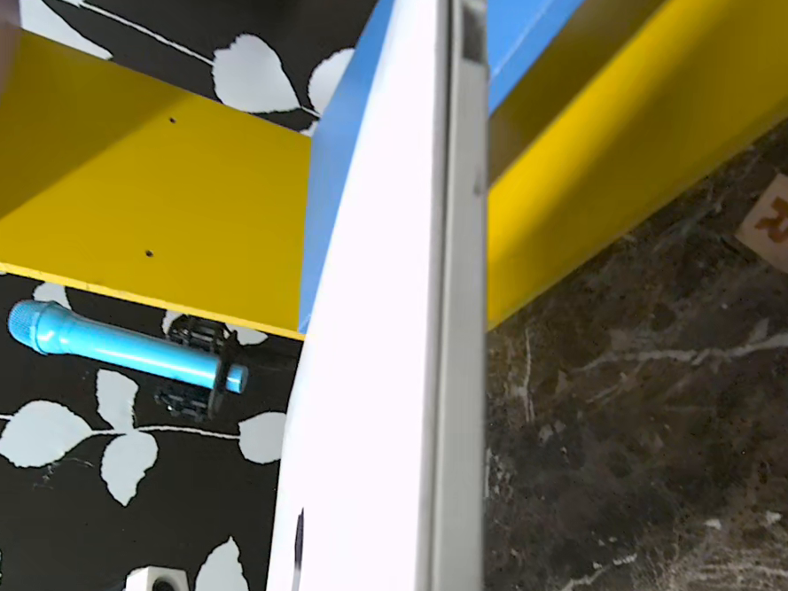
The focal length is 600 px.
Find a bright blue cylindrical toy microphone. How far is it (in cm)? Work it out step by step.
Position in the image: (49, 327)
Edges: (8, 320), (219, 364)
Size in pixels = √((219 - 8)² + (364 - 320)²) = 216 px
Actual size ≈ 21.0 cm
Distance from the camera = focal length · actual size / size in pixels = 600 · 21.0 / 216 = 58.3 cm
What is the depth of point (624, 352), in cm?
36.5
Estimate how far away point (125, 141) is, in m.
0.493
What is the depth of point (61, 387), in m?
0.777
